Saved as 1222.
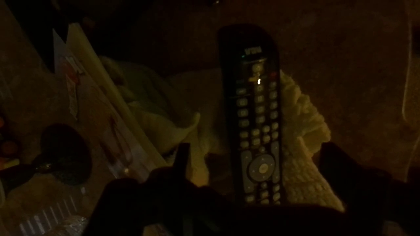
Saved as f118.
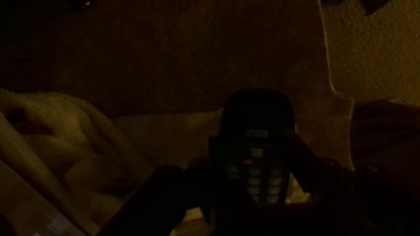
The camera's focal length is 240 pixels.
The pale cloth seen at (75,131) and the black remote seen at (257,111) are 0.135 m apart.
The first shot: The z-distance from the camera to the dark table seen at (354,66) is 0.197 m.
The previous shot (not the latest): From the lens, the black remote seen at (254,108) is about 0.186 m away.
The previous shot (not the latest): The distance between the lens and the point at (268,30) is 0.212 m.
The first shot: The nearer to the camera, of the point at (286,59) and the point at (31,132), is the point at (286,59).
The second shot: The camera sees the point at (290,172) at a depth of 0.175 m.
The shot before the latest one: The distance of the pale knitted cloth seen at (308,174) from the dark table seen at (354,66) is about 0.100 m.
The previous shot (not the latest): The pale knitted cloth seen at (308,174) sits 0.217 m from the camera.
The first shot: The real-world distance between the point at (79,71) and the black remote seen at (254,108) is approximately 0.139 m.
